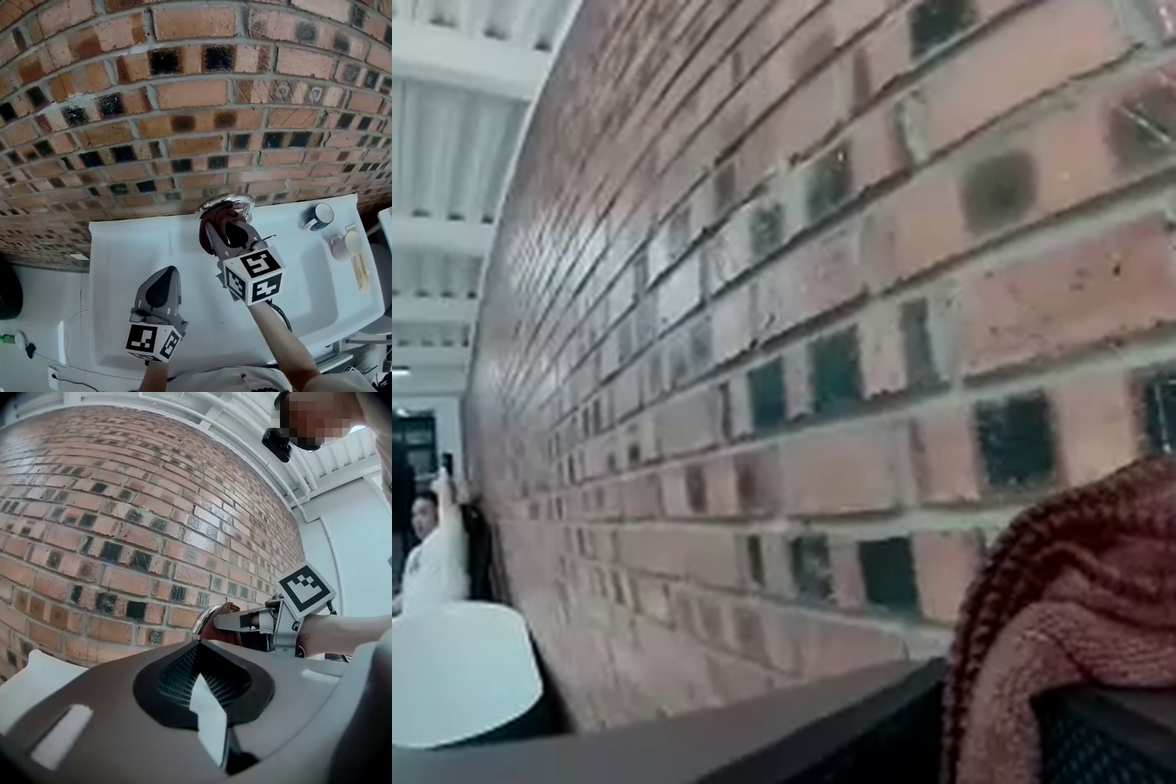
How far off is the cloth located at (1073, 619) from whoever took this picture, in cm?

about 7.8 centimetres

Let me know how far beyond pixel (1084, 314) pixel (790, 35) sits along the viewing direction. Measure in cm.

about 19.5 centimetres

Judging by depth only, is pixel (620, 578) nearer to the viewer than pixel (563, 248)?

yep

